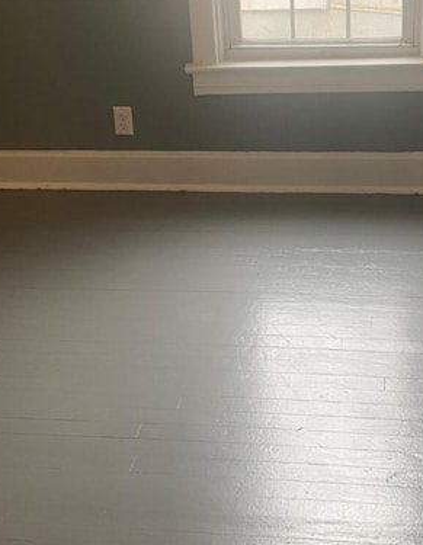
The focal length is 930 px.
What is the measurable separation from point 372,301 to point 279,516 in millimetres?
849

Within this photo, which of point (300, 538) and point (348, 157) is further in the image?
point (348, 157)

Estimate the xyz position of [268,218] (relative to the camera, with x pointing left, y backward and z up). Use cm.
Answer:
(-19, -317, 18)

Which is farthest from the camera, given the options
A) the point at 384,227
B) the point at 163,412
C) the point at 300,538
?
the point at 384,227

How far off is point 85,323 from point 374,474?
984 mm

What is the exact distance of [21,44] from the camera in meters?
3.28

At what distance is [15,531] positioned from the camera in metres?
2.03

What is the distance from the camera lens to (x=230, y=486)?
2.10 m

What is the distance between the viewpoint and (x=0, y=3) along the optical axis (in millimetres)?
3217

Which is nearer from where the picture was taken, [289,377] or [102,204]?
[289,377]

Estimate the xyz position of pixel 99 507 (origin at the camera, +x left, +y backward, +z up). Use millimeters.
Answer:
(234, -2073, -492)

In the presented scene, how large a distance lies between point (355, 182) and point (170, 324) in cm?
100

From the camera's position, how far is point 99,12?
3176 mm

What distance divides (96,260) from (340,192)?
911 millimetres

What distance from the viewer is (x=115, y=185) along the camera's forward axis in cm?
345

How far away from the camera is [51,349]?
8.53 feet

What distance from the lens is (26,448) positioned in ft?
7.41

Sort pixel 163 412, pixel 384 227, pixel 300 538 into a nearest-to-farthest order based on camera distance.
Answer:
pixel 300 538 → pixel 163 412 → pixel 384 227

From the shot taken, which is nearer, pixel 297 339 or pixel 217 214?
pixel 297 339

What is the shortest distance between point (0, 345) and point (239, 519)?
94 centimetres

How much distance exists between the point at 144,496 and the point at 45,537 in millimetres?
218

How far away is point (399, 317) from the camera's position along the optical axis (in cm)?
259

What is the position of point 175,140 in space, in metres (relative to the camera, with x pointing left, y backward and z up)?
(0.13, -3.35, 0.48)
